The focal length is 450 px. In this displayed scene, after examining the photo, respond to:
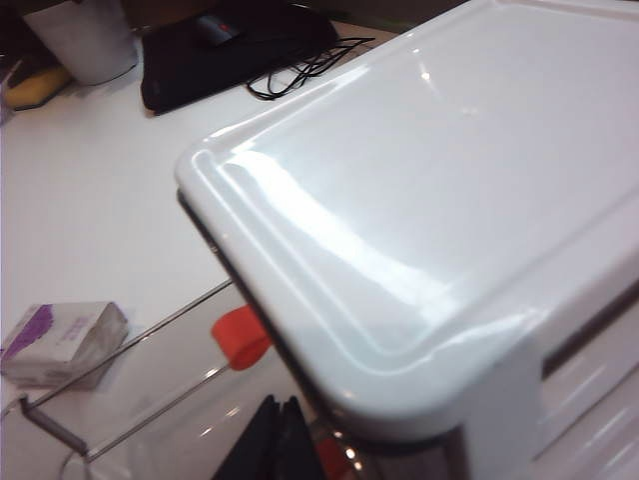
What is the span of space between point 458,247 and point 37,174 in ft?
2.055

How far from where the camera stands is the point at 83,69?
76.5cm

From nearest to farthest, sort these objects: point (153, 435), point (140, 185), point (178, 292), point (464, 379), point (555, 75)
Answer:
point (464, 379)
point (555, 75)
point (153, 435)
point (178, 292)
point (140, 185)

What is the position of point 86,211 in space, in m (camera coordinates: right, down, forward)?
(-0.250, -0.028, 0.478)

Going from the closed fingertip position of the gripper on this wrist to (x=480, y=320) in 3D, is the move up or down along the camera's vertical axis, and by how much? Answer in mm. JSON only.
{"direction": "up", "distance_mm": 22}

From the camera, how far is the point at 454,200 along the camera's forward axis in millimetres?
114

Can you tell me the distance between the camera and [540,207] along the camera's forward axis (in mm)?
104

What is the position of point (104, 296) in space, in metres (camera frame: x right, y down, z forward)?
(-0.179, 0.047, 0.369)

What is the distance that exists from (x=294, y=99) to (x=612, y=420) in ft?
0.539

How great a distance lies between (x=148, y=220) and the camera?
435 millimetres

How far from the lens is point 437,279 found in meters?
0.097

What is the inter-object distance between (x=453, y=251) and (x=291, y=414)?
4.9cm

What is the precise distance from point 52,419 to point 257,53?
0.505 metres

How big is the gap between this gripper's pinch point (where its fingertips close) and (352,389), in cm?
2.1

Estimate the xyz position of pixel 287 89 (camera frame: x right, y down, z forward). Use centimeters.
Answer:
(-4.8, -18.6, 56.7)

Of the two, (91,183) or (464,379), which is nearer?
(464,379)

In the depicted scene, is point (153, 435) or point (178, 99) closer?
point (153, 435)

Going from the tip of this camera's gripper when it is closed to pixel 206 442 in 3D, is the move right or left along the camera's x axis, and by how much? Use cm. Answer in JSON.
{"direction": "left", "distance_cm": 5.7}

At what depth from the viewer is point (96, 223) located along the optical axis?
0.454 metres

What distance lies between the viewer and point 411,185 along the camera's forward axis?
0.402ft

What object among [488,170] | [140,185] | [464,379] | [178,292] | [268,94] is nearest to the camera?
[464,379]

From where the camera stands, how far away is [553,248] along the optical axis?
9.4 centimetres

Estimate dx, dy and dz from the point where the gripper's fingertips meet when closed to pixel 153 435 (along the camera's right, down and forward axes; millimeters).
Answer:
(-91, 77, 170)

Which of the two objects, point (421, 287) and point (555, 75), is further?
point (555, 75)

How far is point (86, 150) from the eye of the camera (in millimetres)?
594

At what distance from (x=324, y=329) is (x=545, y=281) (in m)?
0.045
